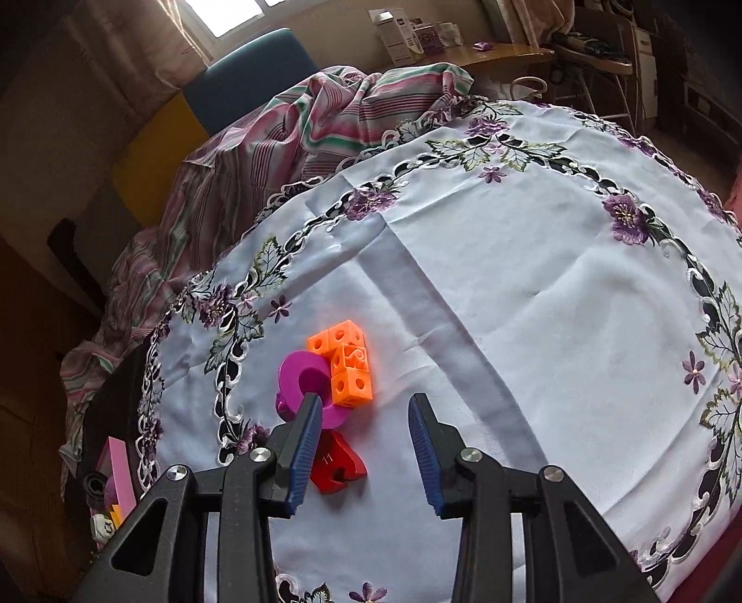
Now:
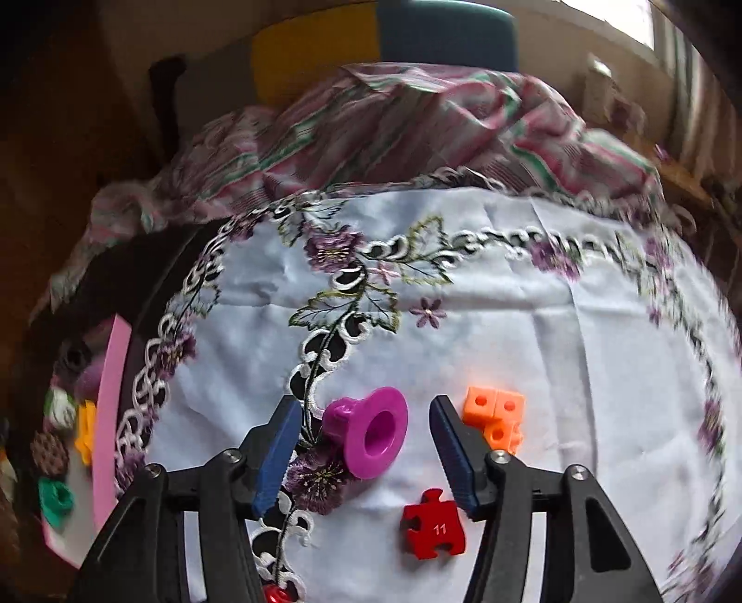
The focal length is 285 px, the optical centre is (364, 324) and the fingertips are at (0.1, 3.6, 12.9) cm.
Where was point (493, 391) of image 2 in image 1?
[324, 332]
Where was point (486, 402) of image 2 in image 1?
[322, 343]
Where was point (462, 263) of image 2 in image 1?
[294, 258]
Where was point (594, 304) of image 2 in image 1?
[414, 210]
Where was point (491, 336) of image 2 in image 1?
[326, 295]
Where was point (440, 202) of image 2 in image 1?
[271, 225]
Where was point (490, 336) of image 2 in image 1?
[325, 295]
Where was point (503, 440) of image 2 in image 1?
[340, 362]
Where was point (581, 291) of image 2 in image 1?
[399, 209]
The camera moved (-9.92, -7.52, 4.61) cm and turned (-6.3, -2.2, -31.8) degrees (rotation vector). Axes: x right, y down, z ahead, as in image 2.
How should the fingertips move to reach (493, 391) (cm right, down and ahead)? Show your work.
Same point in image 1: (324, 332)
Lens distortion: too large to triangulate
Depth ≈ 17.0 cm
Right of the camera ≈ 8.4 cm
Down from the camera ≈ 4.4 cm
From the fingertips = (right, down, depth) − fingertips = (8.4, 4.4, 17.0) − (0.1, 3.6, 12.9) = (8.3, 0.8, 4.1) cm
Would closing now pinch that exact spot? no
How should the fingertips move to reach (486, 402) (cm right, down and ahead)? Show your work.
Same point in image 1: (322, 343)
Lens distortion: too large to triangulate
Depth ≈ 16.7 cm
Right of the camera ≈ 7.9 cm
Down from the camera ≈ 5.1 cm
From the fingertips = (right, down, depth) − fingertips = (7.9, 5.1, 16.7) − (0.1, 3.6, 12.9) = (7.8, 1.5, 3.8) cm
Would closing now pinch that exact spot? no
